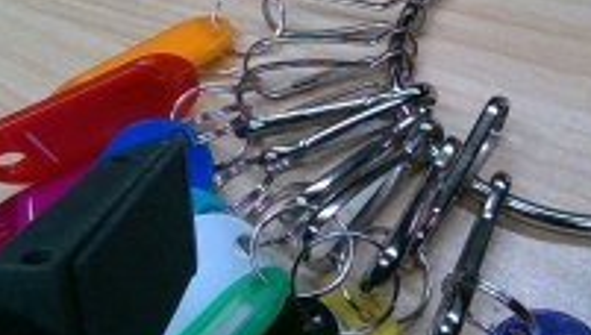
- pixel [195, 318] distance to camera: 11.2 cm
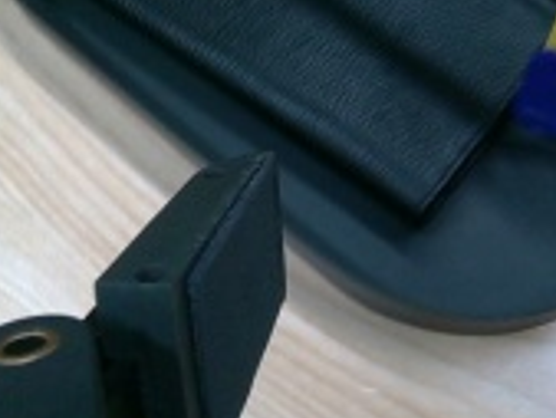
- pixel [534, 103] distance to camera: 23.2 cm
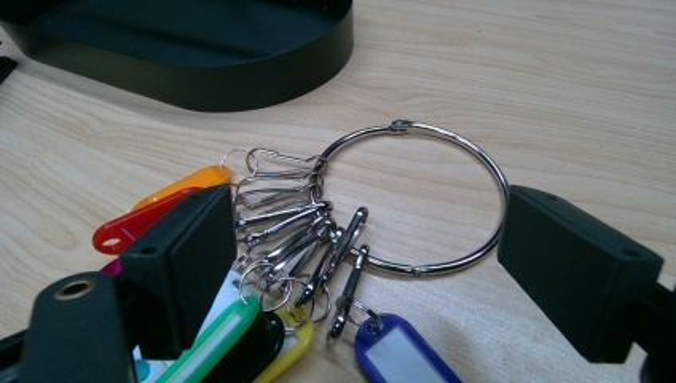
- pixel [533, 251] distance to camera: 8.0 cm
